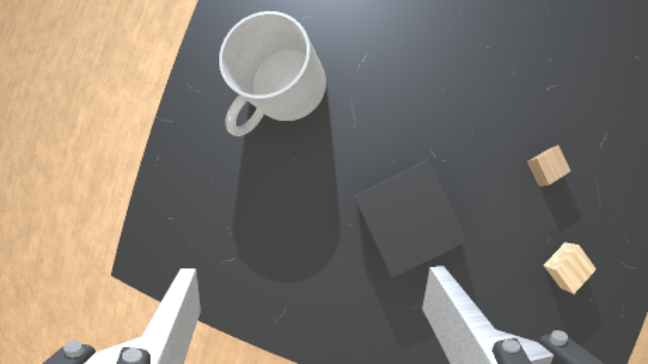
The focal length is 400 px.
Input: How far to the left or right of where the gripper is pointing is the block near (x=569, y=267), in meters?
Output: 0.275 m to the right
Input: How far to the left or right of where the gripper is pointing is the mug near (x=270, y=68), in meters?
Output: 0.025 m to the left
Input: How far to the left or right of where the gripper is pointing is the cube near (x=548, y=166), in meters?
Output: 0.254 m to the right
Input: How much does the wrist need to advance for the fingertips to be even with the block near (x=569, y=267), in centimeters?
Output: about 17.4 cm
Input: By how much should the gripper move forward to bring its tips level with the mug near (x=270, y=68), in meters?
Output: about 0.354 m
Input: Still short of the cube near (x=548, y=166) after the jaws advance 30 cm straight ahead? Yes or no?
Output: no
